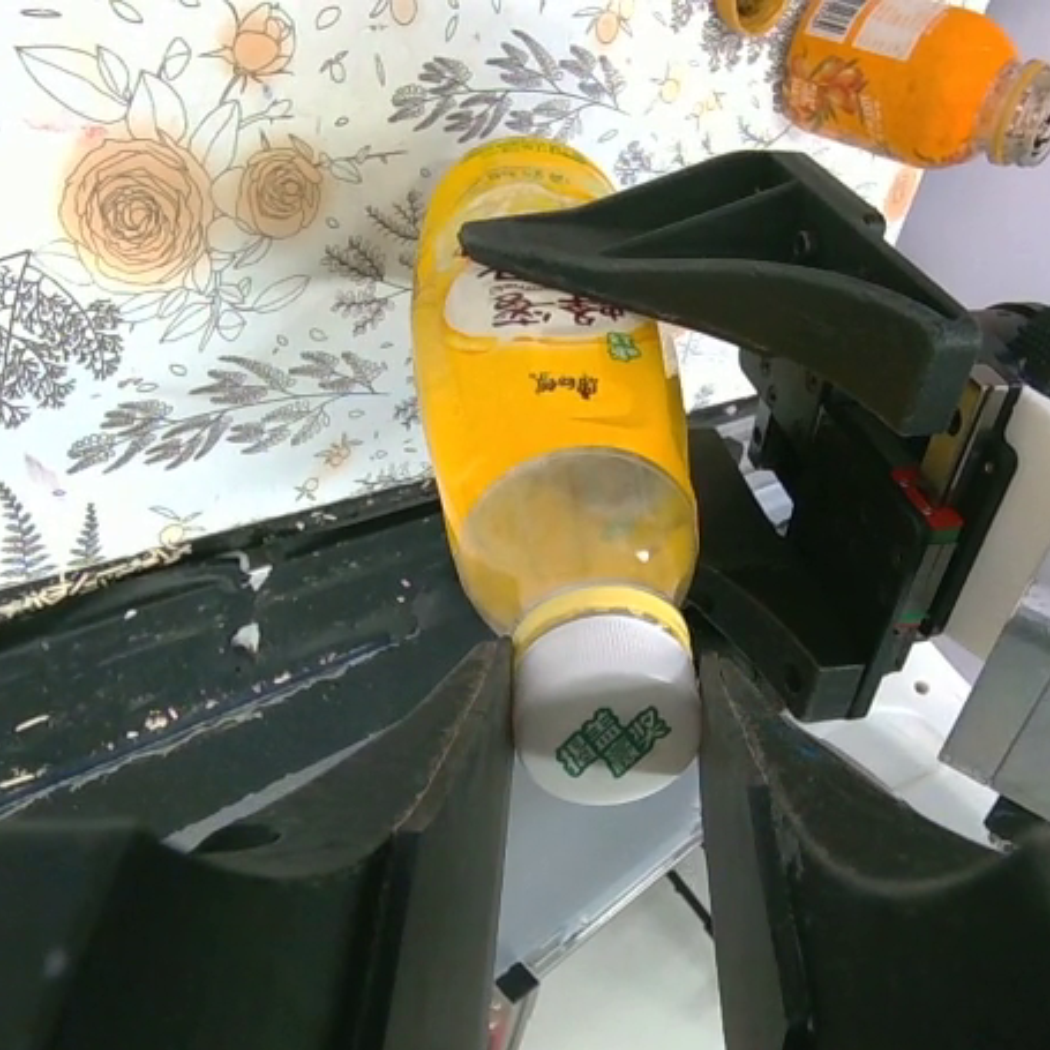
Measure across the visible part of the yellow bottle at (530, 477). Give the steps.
Physical span ≈ 5.1 cm
Edge pixels: (443, 495), (687, 446)
Span in pixels = √((687 − 443)² + (495 − 446)²) = 249 px
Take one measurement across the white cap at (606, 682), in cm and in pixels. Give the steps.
Physical span ≈ 2.9 cm
Edge pixels: (606, 612), (606, 804)
Span in pixels = 804 − 612 = 192 px
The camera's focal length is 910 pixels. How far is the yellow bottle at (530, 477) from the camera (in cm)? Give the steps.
Distance from the camera = focal length × physical span / span in pixels = 910 × 5.1 / 249 = 18.6 cm
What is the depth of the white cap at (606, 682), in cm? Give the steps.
Distance from the camera = focal length × physical span / span in pixels = 910 × 2.9 / 192 = 13.7 cm
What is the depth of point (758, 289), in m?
0.181
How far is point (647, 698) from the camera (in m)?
0.132
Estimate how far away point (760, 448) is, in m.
0.260
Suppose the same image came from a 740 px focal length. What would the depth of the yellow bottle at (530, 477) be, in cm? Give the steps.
Distance from the camera = focal length × physical span / span in pixels = 740 × 5.1 / 249 = 15.2 cm
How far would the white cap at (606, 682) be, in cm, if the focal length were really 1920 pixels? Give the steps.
Distance from the camera = focal length × physical span / span in pixels = 1920 × 2.9 / 192 = 29.0 cm
